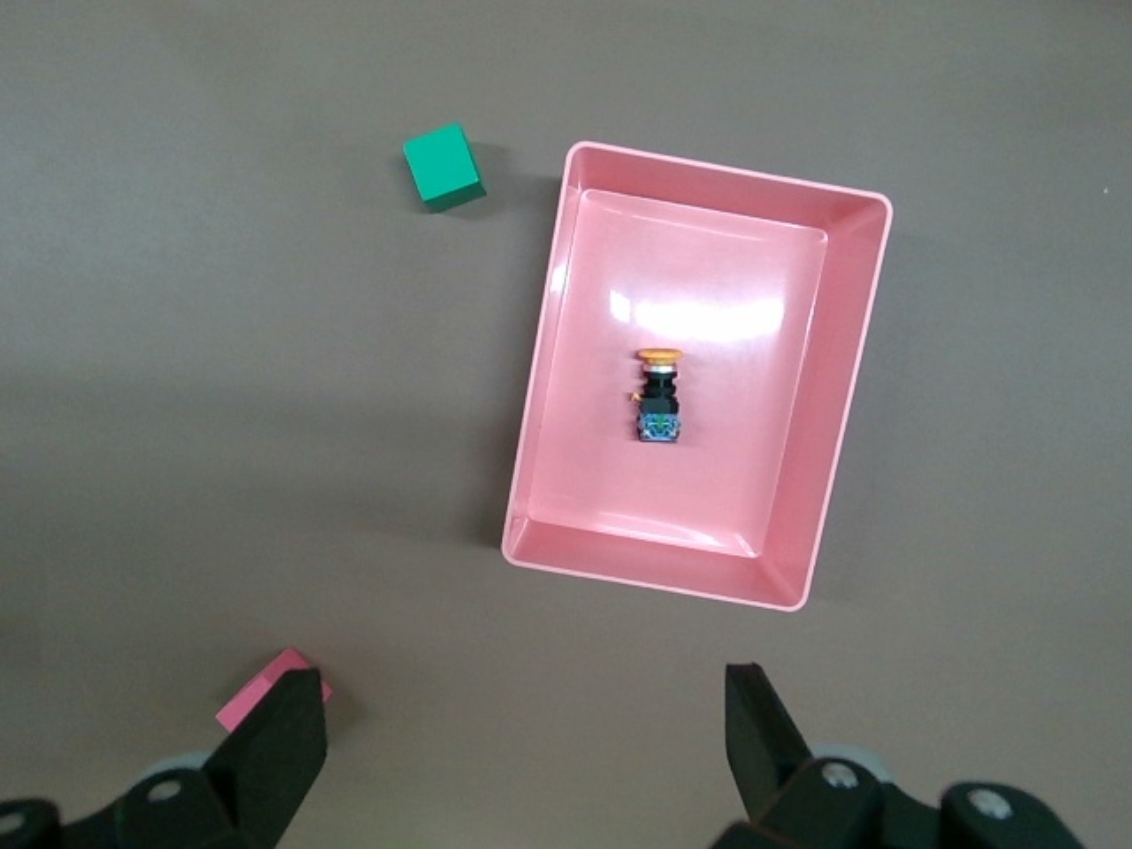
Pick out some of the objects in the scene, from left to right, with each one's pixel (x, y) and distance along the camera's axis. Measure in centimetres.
1. green cube: [443, 167]; 53.8 cm
2. small toy figure: [658, 405]; 58.0 cm
3. pink plastic tray: [766, 283]; 59.2 cm

